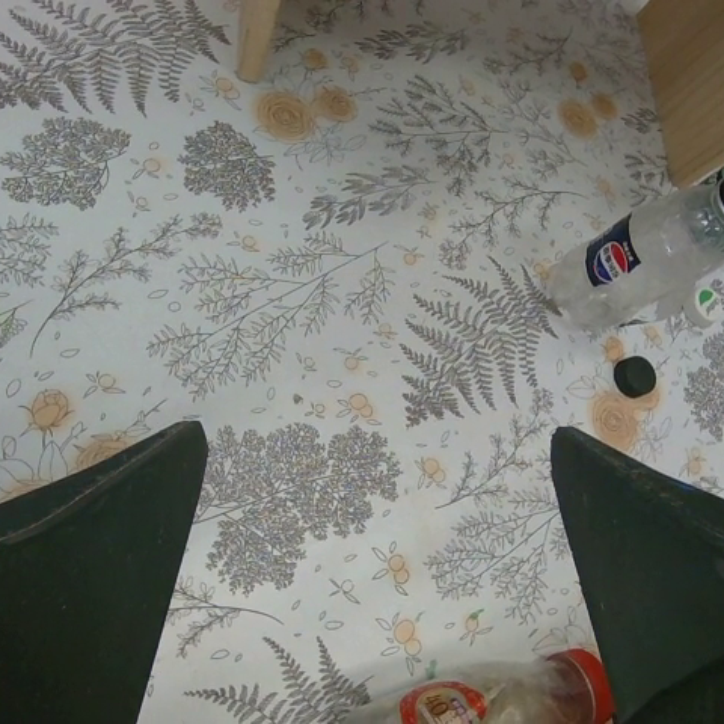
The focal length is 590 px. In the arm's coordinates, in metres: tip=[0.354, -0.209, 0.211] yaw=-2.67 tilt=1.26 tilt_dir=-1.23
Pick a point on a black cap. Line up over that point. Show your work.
Black cap: pixel (637, 377)
Where the gripper would land: (242, 517)
Gap right in the image ≈ 0.273 m
Gap up in the image ≈ 0.111 m
Image right, in the arm's axes = (cos(yaw), sin(yaw)) = (cos(-2.67), sin(-2.67)) = (-0.891, -0.454)
Image up, in the arm's axes = (-sin(yaw), cos(yaw)) = (0.454, -0.891)
Move = gap right × image right + gap up × image up = 0.273 × (-0.891, -0.454) + 0.111 × (0.454, -0.891) = (-0.193, -0.223) m
Target = tip + move = (0.354, -0.209) + (-0.193, -0.223) = (0.161, -0.432) m
Length of the move = √((-0.193)² + (-0.223)²) = 0.295 m
Lined up before moving (within 0.02 m)? 0.295 ≥ 0.02, so no
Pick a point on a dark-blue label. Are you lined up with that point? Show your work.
Dark-blue label: pixel (610, 257)
Where the gripper would land: (242, 517)
Gap right in the image ≈ 0.203 m
Gap up in the image ≈ 0.162 m
Image right, in the arm's axes = (cos(yaw), sin(yaw)) = (cos(-2.67), sin(-2.67)) = (-0.891, -0.454)
Image up, in the arm's axes = (-sin(yaw), cos(yaw)) = (0.454, -0.891)
Move = gap right × image right + gap up × image up = 0.203 × (-0.891, -0.454) + 0.162 × (0.454, -0.891) = (-0.107, -0.237) m
Target = tip + move = (0.354, -0.209) + (-0.107, -0.237) = (0.247, -0.446) m
Length of the move = √((-0.107)² + (-0.237)²) = 0.260 m
Lined up (within 0.02 m)? 0.260 ≥ 0.02, so no
